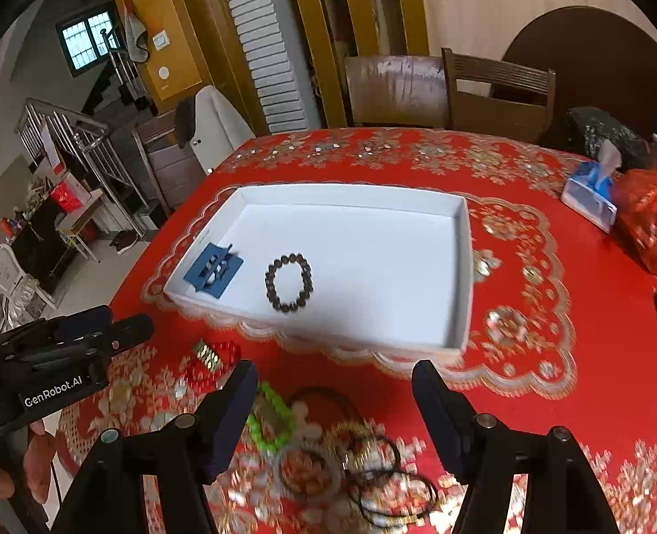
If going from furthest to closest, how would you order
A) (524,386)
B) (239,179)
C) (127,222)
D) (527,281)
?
(127,222) → (239,179) → (527,281) → (524,386)

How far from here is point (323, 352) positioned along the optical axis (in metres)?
0.25

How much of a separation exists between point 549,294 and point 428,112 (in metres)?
0.83

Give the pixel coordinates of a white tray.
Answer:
(461, 262)

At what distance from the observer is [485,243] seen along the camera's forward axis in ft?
0.99

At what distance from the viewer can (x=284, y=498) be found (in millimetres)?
166

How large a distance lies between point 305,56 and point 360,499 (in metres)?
1.37

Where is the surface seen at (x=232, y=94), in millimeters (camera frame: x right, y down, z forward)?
(-403, -743, 975)

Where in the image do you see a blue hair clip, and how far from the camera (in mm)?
[214,272], 326 mm

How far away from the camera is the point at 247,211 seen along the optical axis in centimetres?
42.8

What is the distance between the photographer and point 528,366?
19.7 centimetres

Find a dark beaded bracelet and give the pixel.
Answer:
(288, 281)

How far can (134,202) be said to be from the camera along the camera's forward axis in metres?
1.94

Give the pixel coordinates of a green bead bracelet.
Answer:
[270,418]

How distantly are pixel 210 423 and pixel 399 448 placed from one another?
0.563 feet

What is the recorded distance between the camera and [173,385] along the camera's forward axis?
0.827 ft

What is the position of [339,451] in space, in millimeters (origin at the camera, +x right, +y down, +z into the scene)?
(9, 146, 188)

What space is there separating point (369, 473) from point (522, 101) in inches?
41.69

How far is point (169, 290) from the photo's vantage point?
313 millimetres

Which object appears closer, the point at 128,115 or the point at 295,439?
the point at 295,439

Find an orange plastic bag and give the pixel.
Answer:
[653, 217]

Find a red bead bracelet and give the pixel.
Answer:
(212, 361)

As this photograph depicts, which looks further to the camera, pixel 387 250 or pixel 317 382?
pixel 387 250
